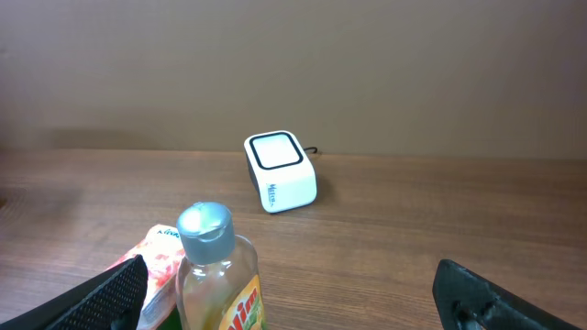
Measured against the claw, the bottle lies left.
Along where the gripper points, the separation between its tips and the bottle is 2.3 in.
